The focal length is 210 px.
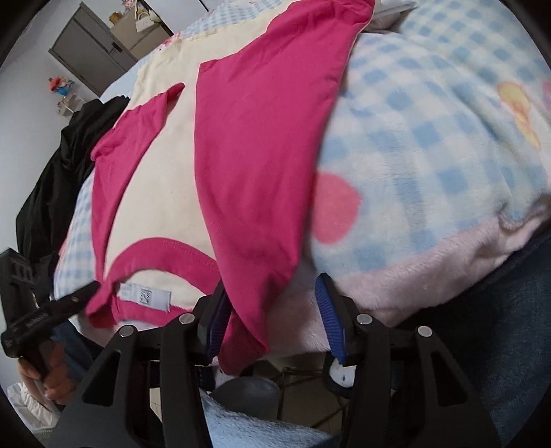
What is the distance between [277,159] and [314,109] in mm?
48

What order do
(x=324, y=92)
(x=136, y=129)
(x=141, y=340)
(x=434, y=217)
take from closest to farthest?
(x=141, y=340) < (x=434, y=217) < (x=324, y=92) < (x=136, y=129)

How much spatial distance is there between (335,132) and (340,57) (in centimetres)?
10.4

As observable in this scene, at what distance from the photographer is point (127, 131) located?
0.950ft

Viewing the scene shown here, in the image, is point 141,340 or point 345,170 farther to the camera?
point 345,170

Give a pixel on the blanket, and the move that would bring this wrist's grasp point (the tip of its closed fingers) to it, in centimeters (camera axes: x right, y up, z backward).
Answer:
(430, 145), offset (9.4, 8.7, 3.3)

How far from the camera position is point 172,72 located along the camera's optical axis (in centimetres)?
33.2

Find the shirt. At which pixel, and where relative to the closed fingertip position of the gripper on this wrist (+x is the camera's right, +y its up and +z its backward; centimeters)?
(255, 145), offset (-1.4, 9.5, -1.3)

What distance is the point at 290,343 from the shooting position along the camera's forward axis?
0.115m

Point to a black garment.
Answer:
(58, 179)

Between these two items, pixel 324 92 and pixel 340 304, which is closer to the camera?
pixel 340 304

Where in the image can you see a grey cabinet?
(90,55)

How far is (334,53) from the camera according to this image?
147 millimetres

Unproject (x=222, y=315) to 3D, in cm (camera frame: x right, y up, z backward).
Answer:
(-2.3, -3.9, -8.7)

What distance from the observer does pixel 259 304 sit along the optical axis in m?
0.101

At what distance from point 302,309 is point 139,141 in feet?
1.047

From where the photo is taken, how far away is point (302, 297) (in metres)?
0.117

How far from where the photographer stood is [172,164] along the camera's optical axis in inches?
7.79

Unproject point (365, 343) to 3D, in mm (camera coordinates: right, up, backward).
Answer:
(34, -43, -66)

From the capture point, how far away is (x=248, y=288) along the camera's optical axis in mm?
102

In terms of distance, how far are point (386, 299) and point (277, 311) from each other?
0.207 feet
